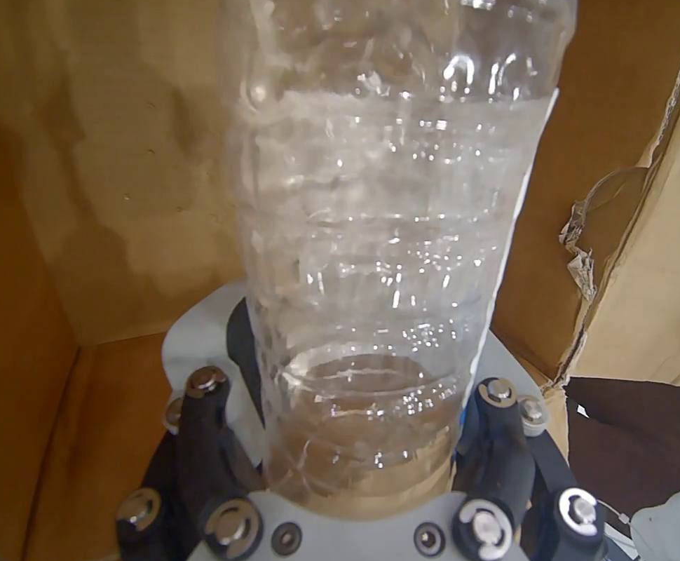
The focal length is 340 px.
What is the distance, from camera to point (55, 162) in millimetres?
186

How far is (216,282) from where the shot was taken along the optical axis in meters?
0.25

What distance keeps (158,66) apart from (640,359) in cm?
34.7

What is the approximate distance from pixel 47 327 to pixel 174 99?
148 millimetres

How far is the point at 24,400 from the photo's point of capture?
151 millimetres

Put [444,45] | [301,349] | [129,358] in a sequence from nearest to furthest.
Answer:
[444,45] → [301,349] → [129,358]

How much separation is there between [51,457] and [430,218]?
0.669 ft

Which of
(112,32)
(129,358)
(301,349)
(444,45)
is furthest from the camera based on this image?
(129,358)

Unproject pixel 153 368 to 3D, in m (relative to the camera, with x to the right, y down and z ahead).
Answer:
(-0.119, 0.056, 0.215)

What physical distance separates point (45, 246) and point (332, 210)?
0.21 metres

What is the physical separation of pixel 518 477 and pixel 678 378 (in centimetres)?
24.8

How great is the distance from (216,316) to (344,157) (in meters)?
0.07

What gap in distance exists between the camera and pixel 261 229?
3.01 inches

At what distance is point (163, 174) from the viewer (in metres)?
0.21

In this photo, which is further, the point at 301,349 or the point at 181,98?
the point at 181,98

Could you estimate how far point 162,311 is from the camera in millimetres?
243

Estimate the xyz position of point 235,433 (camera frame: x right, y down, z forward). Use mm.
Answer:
(-27, 38, 83)

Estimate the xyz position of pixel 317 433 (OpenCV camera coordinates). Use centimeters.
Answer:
(-0.6, 3.9, 8.3)

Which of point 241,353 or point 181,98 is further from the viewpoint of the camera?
point 181,98

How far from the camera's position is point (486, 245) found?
0.07 metres

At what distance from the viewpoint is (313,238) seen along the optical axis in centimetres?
7.2

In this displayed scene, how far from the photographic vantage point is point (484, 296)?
8.1cm

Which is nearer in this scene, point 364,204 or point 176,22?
point 364,204
